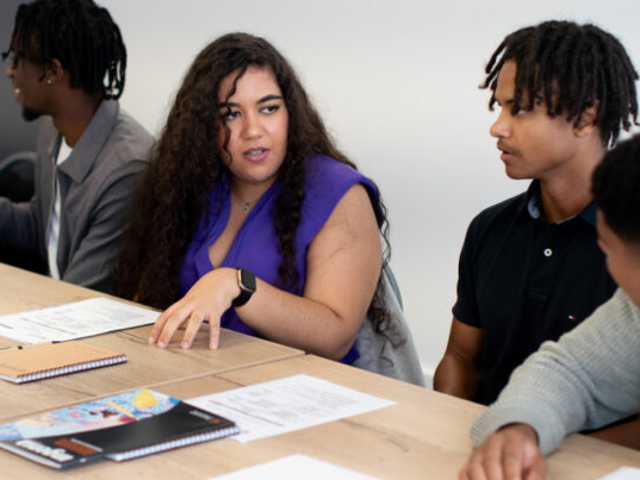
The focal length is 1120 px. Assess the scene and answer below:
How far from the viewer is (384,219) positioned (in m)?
2.34

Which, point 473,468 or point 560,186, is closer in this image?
point 473,468

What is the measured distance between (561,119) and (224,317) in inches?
30.5

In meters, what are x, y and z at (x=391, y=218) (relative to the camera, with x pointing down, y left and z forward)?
(-0.08, -0.25, 3.94)

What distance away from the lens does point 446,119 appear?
12.1 feet

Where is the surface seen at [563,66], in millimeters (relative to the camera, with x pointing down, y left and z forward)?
(-303, -422, 1965)

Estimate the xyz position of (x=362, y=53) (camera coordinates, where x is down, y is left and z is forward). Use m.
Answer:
(-0.65, -0.15, 3.90)

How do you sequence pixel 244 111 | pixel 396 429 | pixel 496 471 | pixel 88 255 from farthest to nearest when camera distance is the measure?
pixel 88 255 > pixel 244 111 > pixel 396 429 > pixel 496 471

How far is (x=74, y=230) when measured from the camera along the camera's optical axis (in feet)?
9.15

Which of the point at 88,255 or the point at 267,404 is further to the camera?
the point at 88,255

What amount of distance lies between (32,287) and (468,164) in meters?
1.69

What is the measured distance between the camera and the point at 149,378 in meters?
1.76

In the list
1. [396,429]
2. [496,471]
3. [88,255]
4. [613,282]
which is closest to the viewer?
[496,471]

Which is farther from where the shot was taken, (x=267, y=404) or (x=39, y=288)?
(x=39, y=288)

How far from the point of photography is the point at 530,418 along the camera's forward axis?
1.43 m

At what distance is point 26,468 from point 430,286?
8.55 ft

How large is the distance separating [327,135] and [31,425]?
1104 millimetres

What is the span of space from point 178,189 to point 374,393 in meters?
0.80

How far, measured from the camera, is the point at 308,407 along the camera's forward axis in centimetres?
163

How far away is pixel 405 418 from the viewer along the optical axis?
1.60 m

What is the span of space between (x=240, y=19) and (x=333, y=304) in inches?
92.5

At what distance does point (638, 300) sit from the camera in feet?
4.45

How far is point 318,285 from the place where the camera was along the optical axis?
7.06ft
